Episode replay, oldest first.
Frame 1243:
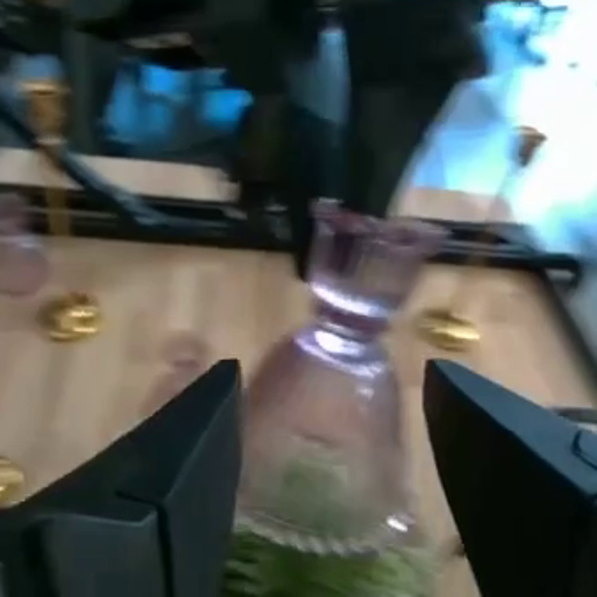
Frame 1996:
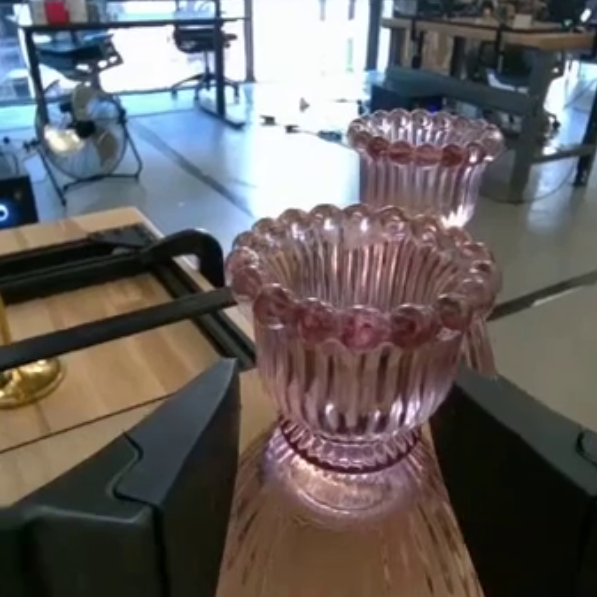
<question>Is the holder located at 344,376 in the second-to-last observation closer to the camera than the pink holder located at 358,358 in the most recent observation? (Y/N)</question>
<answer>N</answer>
